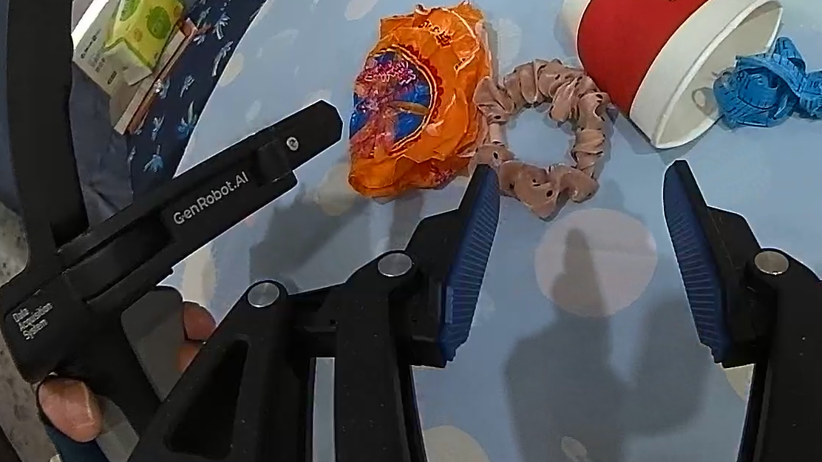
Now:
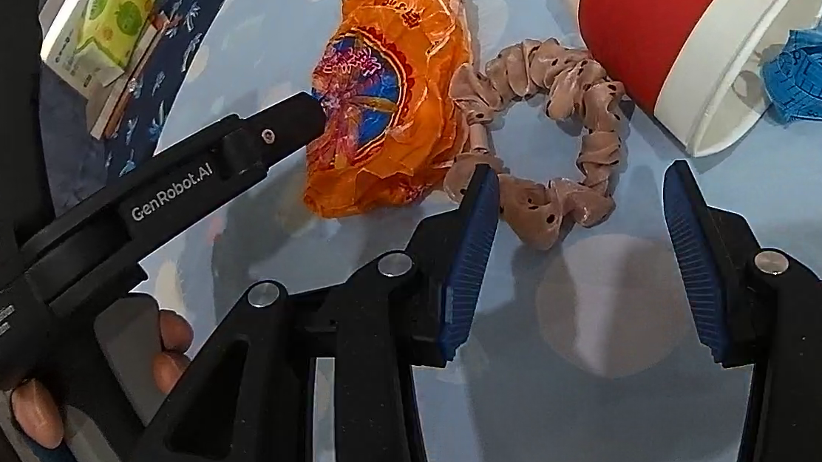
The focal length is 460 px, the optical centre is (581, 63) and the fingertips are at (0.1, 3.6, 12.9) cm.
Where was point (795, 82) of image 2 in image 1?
[737, 95]
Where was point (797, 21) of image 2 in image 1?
[745, 49]
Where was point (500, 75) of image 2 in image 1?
[515, 86]
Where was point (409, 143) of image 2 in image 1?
[440, 136]
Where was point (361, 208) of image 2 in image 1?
[397, 189]
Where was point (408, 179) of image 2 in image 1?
[439, 164]
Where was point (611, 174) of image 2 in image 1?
[597, 161]
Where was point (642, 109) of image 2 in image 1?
[622, 114]
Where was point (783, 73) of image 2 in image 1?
[727, 88]
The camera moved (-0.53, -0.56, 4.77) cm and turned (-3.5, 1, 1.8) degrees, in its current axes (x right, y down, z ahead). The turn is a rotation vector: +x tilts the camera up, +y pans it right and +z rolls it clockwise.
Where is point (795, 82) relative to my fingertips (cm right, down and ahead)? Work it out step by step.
In image 1: (737, 95)
Lens distortion: too large to triangulate
Depth ≈ 12.8 cm
Right of the camera ≈ 6.5 cm
Down from the camera ≈ 0.6 cm
From the fingertips = (right, down, depth) - fingertips = (6.5, 0.6, 12.8) - (0.1, 3.6, 12.9) = (6.4, -3.0, -0.1) cm
If I closed now, would that point be between the fingertips? no
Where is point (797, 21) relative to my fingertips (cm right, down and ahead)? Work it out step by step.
In image 1: (745, 49)
Lens distortion: too large to triangulate
Depth ≈ 14.8 cm
Right of the camera ≈ 7.6 cm
Down from the camera ≈ -1.5 cm
From the fingertips = (right, down, depth) - fingertips = (7.6, -1.5, 14.8) - (0.1, 3.6, 12.9) = (7.5, -5.1, 1.9) cm
If I closed now, would that point be between the fingertips? no
